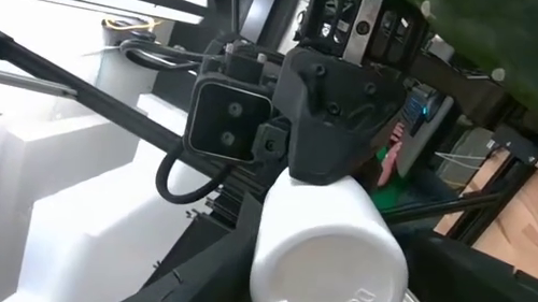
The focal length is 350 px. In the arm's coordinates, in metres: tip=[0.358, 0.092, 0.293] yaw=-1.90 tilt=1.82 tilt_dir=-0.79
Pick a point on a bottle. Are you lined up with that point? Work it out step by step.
Bottle: pixel (328, 267)
Spot straight below the gripper: (339, 239)
Error right in the picture ≈ -0.008 m
Error up in the picture ≈ -0.017 m
Picture right, in the arm's axes = (cos(yaw), sin(yaw)) = (cos(-1.90), sin(-1.90)) = (-0.323, -0.946)
Picture up, in the arm's axes = (-sin(yaw), cos(yaw)) = (0.946, -0.323)
Move = error right · picture right + error up · picture up = -0.008 · (-0.323, -0.946) + (-0.017) · (0.946, -0.323) = (-0.013, 0.013) m
Target = tip + move = (0.358, 0.092) + (-0.013, 0.013) = (0.345, 0.105) m
Distance to move = √((-0.013)² + 0.013²) = 0.018 m
Lined up (within 0.02 m)? 0.018 < 0.02, so yes
